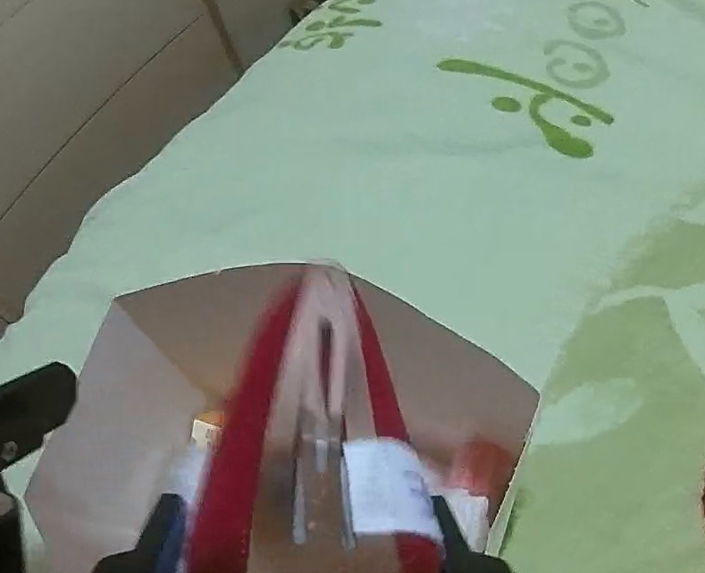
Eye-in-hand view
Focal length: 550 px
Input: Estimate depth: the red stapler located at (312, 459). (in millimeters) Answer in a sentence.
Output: In camera coordinates, the red stapler located at (312, 459) has a depth of 96 millimetres.
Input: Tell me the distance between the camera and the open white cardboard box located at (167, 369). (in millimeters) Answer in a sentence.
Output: The open white cardboard box located at (167, 369) has a depth from the camera of 278 millimetres.
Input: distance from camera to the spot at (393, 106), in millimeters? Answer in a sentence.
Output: The depth of the spot at (393, 106) is 525 millimetres.
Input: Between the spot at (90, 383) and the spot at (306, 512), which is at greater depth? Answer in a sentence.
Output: Measured from the camera, the farther of the spot at (90, 383) and the spot at (306, 512) is the spot at (90, 383).
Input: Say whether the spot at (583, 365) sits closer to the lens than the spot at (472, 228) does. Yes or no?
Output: yes
